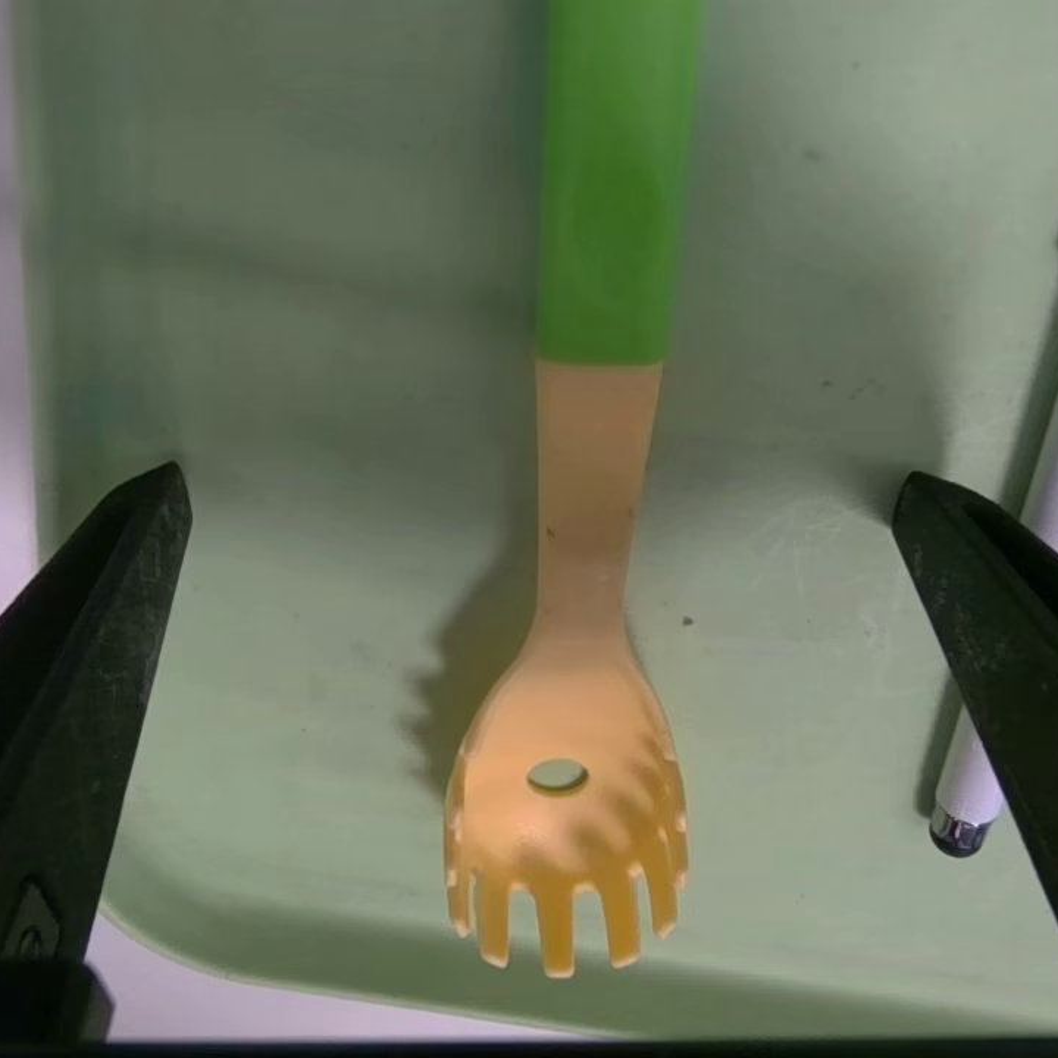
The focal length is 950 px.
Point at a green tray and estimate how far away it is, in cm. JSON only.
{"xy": [278, 149], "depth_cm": 10.6}
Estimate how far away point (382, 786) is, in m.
0.159
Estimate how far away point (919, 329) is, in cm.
11.3
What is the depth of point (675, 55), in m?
0.088
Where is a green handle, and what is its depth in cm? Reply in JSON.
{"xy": [623, 41], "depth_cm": 8.8}
